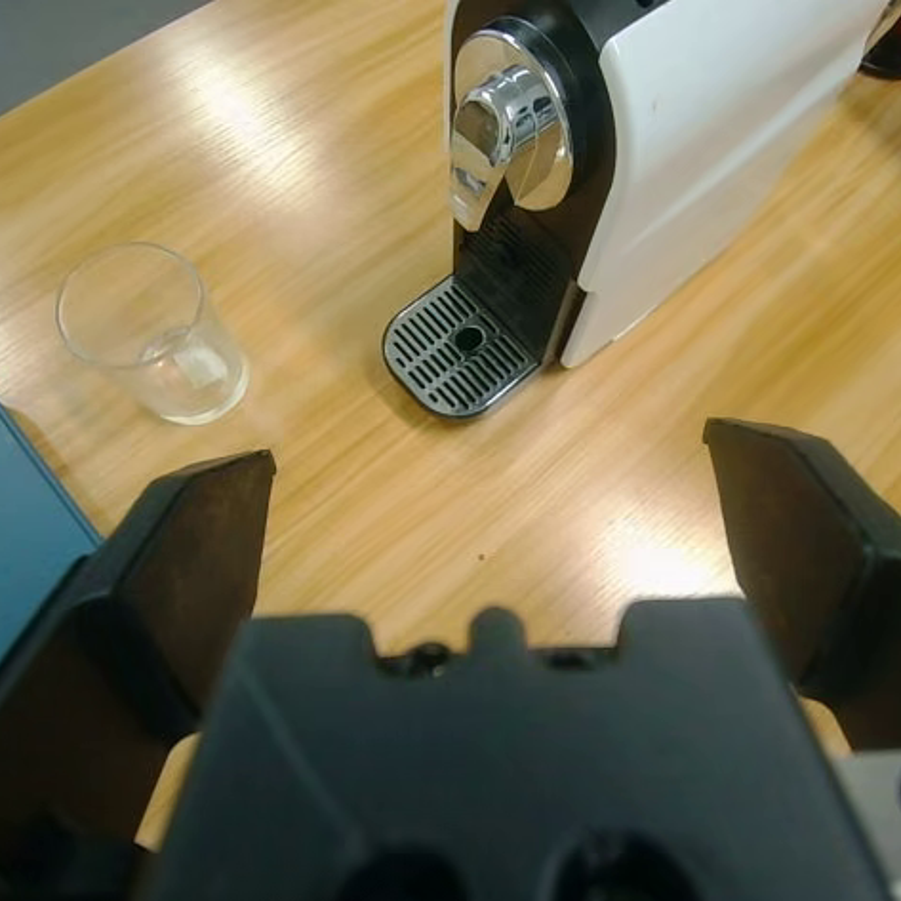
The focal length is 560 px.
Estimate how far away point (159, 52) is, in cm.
42.4
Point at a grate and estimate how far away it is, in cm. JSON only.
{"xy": [448, 351], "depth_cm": 35.3}
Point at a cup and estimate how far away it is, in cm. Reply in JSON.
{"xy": [134, 309], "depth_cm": 32.8}
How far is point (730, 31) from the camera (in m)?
0.197
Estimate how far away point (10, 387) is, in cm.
35.3
